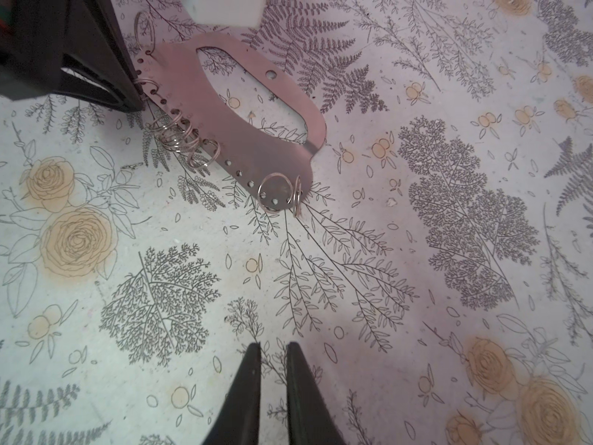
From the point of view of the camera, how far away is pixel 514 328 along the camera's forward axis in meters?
0.173

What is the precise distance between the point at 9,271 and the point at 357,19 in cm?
29.3

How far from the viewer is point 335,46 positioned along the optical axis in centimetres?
20.1

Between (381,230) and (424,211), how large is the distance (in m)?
0.036

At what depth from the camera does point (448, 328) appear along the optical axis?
16.4 centimetres

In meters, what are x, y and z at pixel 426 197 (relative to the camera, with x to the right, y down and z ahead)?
(0.089, -0.016, 0.183)

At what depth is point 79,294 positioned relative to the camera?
0.412 feet

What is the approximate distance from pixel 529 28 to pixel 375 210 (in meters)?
0.242

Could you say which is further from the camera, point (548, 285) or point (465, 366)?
point (548, 285)

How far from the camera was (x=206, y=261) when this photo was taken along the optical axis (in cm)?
14.3

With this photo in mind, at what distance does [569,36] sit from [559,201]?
0.557 feet

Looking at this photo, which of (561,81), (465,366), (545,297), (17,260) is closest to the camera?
(17,260)

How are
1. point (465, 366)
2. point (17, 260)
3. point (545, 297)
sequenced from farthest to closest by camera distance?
1. point (545, 297)
2. point (465, 366)
3. point (17, 260)

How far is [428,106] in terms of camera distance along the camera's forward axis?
20.4 centimetres

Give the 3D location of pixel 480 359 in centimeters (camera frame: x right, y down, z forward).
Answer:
(10.9, 7.7, 16.3)

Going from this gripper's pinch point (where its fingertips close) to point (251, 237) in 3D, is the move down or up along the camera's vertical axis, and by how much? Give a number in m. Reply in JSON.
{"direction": "up", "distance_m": 0.040}

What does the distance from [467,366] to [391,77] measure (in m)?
0.195

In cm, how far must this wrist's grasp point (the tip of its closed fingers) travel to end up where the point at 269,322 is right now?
4.8

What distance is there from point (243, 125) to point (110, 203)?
95 mm

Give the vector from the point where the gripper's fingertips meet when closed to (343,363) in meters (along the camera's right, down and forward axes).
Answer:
(0.036, 0.026, 0.051)

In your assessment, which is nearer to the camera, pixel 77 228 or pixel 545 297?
pixel 77 228

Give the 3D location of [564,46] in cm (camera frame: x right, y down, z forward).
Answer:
(24.6, -15.3, 25.2)

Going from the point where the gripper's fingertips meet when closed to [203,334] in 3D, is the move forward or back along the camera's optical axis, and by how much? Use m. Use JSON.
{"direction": "forward", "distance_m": 0.039}

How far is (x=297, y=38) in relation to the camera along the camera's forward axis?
196 mm

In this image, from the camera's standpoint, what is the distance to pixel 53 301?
12.2 cm

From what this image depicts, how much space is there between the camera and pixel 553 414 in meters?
0.164
